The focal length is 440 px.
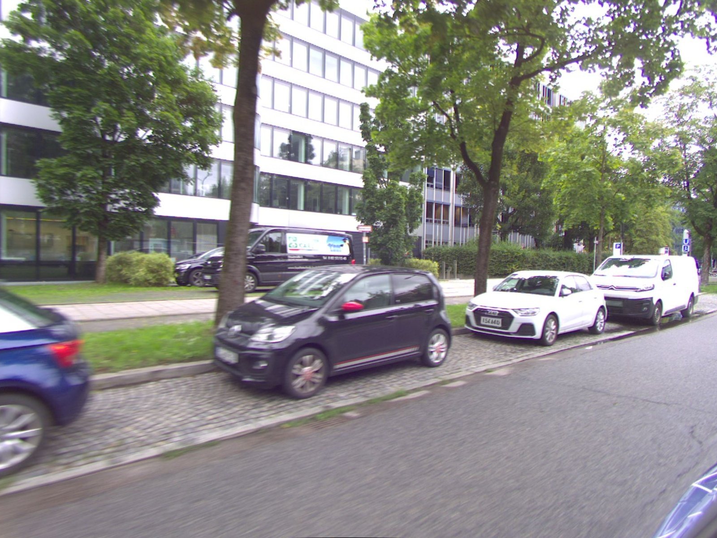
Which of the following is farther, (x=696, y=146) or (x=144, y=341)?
(x=696, y=146)

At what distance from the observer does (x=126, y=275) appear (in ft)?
58.9

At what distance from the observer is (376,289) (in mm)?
6475

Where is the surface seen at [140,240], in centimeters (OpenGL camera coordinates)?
(-1130, 145, -2279)

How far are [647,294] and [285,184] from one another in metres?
23.5

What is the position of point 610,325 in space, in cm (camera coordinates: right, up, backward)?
(646, -139, -1158)

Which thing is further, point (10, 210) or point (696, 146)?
point (696, 146)

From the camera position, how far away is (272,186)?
29785mm

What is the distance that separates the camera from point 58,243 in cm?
2051

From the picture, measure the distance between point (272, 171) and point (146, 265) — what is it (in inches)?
588

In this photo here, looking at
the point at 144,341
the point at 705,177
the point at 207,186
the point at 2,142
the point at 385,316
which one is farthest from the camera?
the point at 705,177

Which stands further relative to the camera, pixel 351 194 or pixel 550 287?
pixel 351 194

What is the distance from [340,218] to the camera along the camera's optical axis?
110ft

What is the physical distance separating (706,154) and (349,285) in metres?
32.3

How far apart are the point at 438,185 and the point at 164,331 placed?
36.7m

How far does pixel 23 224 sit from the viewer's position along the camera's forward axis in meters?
19.6

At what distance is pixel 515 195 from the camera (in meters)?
34.7

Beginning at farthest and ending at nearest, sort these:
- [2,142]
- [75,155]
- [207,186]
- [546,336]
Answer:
[207,186], [2,142], [75,155], [546,336]

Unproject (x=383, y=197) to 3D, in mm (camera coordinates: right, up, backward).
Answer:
(1562, 4321, -27827)

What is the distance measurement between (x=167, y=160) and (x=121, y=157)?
3.02m

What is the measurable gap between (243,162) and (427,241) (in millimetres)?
34492

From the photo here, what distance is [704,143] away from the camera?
2625cm

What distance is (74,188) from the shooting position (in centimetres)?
1692
